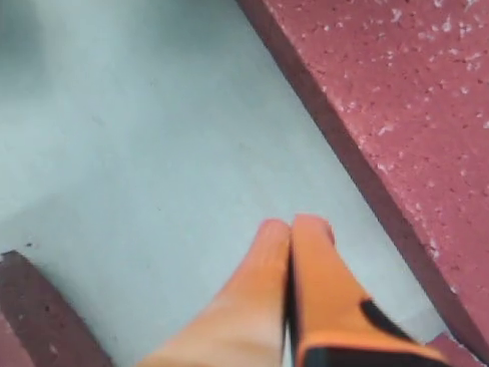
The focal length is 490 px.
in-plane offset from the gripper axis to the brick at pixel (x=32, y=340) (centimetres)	left: 8.0 / down: 4.5
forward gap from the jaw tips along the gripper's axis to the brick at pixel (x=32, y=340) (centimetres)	2.0
